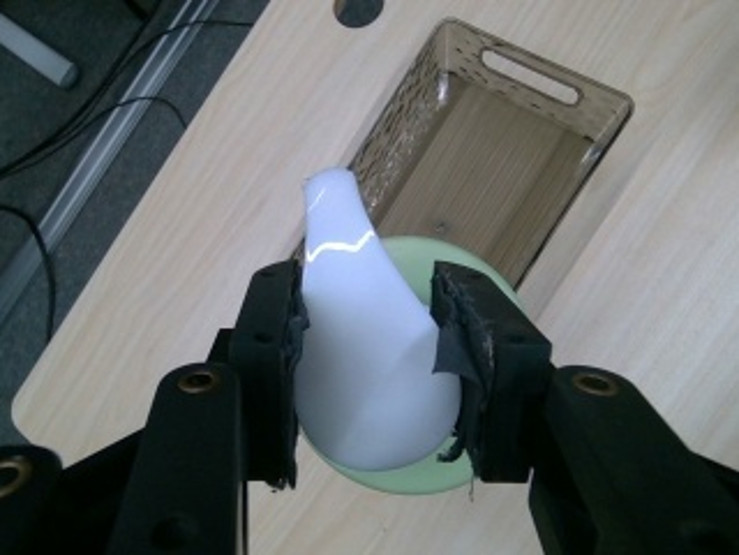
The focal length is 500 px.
Distance of pixel (536,415) from the lens in cm? 8.0 centimeters
Quick one: depth of pixel (437,28) in cm? 38.6 centimeters
how far apart pixel (472,160) and pixel (345,200)
[cm] 33.8 centimeters
